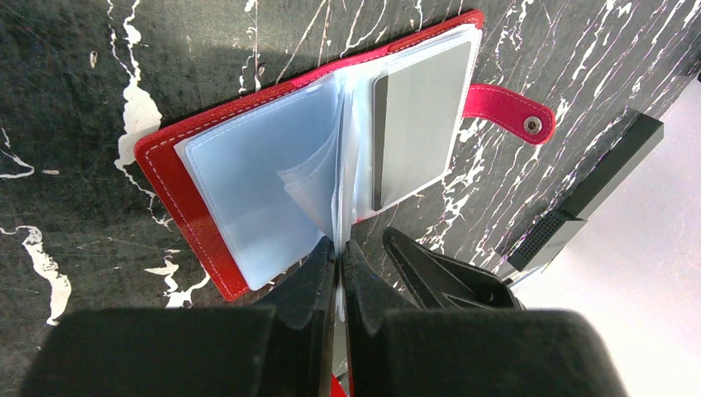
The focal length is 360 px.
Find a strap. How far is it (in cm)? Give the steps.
Location: (495, 103)
Endpoints: (504, 127), (518, 94)
Apparent span = √((518 − 504)² + (127 − 94)²) = 36 px
Actual span ≈ 1.8 cm
Depth = focal length × actual span ÷ apparent span = 360 × 1.8 ÷ 36 = 18.0 cm
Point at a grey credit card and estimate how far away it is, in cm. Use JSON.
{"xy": [417, 94], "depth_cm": 16.3}
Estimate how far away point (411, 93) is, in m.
0.161
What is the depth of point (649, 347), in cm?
67.2
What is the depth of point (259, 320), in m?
0.036
